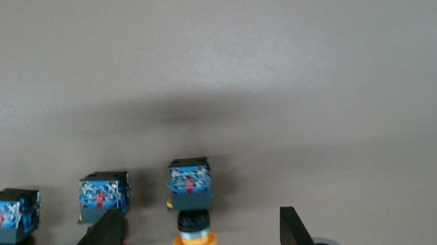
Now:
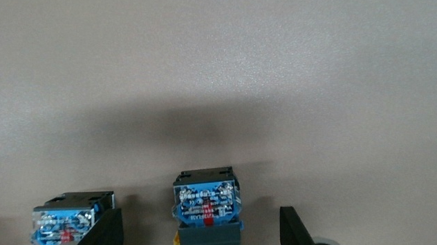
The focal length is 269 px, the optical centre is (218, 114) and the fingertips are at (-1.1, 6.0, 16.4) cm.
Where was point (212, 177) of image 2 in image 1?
[193, 163]
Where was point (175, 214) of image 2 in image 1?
[169, 185]
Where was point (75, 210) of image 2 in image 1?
[105, 181]
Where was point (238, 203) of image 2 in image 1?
[208, 180]
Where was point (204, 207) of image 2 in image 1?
[187, 181]
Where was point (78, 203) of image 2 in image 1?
[106, 177]
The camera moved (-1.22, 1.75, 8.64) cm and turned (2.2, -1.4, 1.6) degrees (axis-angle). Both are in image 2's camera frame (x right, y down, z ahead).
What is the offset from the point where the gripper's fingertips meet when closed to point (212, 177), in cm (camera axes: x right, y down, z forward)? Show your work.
Same point in image 1: (193, 163)
Lens distortion: small, but the shift is too small to rely on once the turn is undone
Depth ≈ 15.2 cm
Right of the camera = (x - centre x) · depth / focal length = (212 - 218) · 15.2 / 269 = -0.3 cm
Down from the camera = (y - centre y) · depth / focal length = (177 - 114) · 15.2 / 269 = 3.6 cm
From the fingertips = (right, down, depth) - fingertips = (-0.3, 3.6, 15.2) - (-1.1, 6.0, 16.4) = (0.8, -2.4, -1.2) cm
Would the fingertips close on that exact spot? no
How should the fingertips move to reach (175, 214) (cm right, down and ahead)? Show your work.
Same point in image 1: (169, 185)
Lens distortion: small, but the shift is too small to rely on once the turn is undone
Depth ≈ 14.6 cm
Right of the camera = (x - centre x) · depth / focal length = (175 - 218) · 14.6 / 269 = -2.3 cm
Down from the camera = (y - centre y) · depth / focal length = (214 - 114) · 14.6 / 269 = 5.4 cm
From the fingertips = (right, down, depth) - fingertips = (-2.3, 5.4, 14.6) - (-1.1, 6.0, 16.4) = (-1.2, -0.6, -1.8) cm
Would the fingertips close on that exact spot? yes
